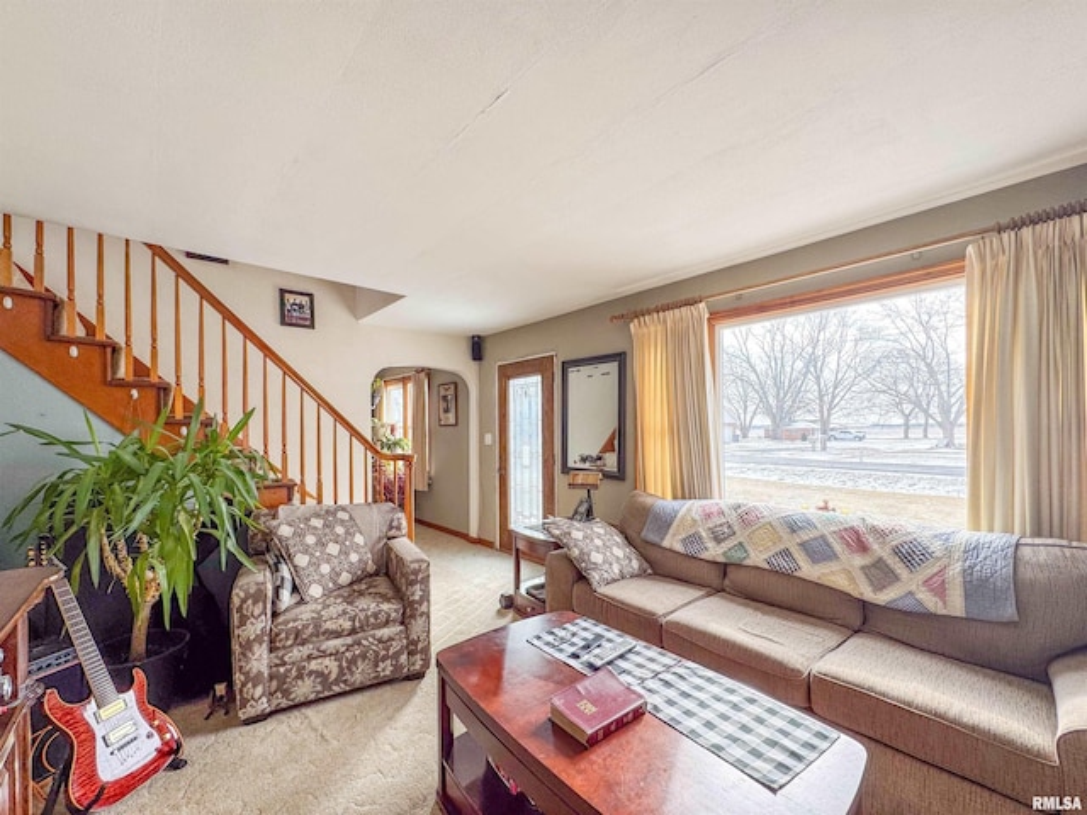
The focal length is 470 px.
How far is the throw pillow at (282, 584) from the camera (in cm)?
230.1
